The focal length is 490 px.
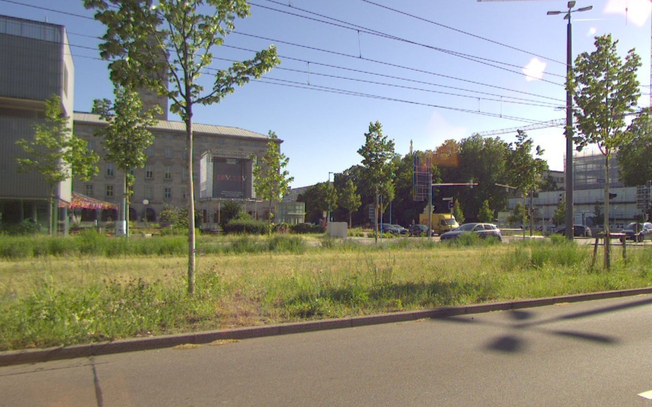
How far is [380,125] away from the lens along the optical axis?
22.1 meters

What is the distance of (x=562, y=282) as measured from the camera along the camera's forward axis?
9.20m

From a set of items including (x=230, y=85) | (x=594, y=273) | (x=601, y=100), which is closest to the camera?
(x=230, y=85)

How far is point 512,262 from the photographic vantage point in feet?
42.2

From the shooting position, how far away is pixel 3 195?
104ft

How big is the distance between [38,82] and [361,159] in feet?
75.6

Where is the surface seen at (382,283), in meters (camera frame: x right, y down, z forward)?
(1.01, 1.36, 8.58)

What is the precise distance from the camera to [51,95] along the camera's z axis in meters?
33.0

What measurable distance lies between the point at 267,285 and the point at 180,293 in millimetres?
1701

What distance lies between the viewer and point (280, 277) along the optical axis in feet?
31.1

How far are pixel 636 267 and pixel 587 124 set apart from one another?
358 cm

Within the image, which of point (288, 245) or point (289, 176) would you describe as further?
point (289, 176)

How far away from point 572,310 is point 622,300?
5.39 feet

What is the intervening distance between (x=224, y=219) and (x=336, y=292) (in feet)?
157

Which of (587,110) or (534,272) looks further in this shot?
(587,110)

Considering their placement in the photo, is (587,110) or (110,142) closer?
(587,110)

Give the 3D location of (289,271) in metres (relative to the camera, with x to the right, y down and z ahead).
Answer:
(-0.70, 1.30, 9.74)

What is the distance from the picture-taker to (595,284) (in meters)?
9.39

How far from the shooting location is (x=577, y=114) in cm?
1240

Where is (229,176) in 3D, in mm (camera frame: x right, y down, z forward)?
(-10346, -2785, 53952)

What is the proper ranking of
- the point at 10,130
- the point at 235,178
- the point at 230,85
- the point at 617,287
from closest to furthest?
the point at 230,85
the point at 617,287
the point at 10,130
the point at 235,178

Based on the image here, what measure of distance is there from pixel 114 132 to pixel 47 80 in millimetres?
20219

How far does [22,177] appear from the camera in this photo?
106ft
